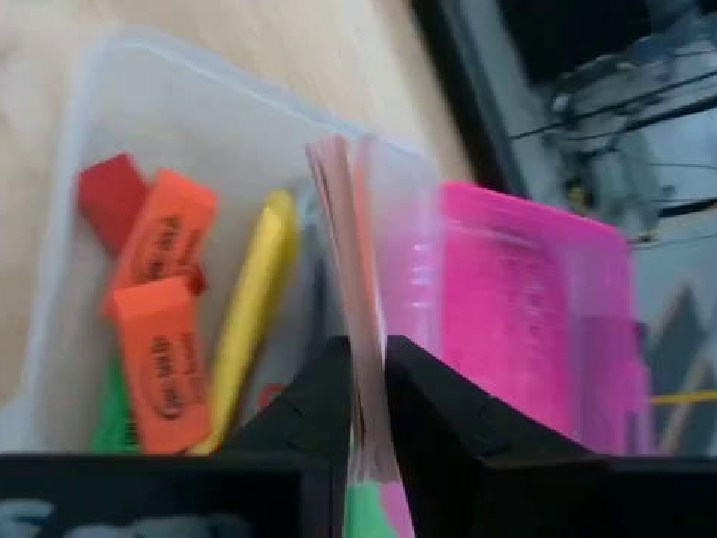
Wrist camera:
Suppose a toy car drives from the red eraser straight to the photo's left side. Does it have to cross the middle of the photo?
Answer:
No.
Would the horizontal pixel coordinate of the centre be smaller than that of the red eraser?
Answer:
No.
